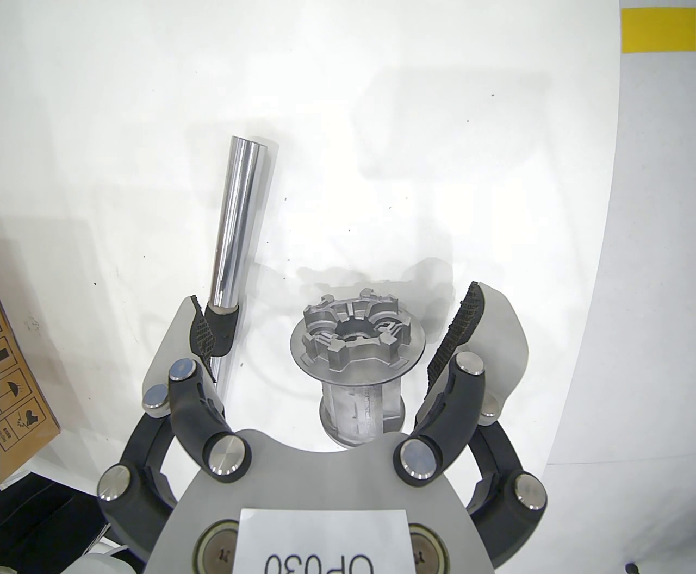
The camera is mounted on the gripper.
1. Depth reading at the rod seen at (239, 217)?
It's roughly 124 mm from the lens.
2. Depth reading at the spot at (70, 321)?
It's roughly 205 mm from the lens.
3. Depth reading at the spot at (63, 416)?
It's roughly 268 mm from the lens.
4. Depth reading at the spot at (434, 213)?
It's roughly 121 mm from the lens.
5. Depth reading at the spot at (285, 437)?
It's roughly 194 mm from the lens.
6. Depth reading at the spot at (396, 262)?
It's roughly 133 mm from the lens.
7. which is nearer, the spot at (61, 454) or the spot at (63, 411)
The spot at (63, 411), by the look of it.
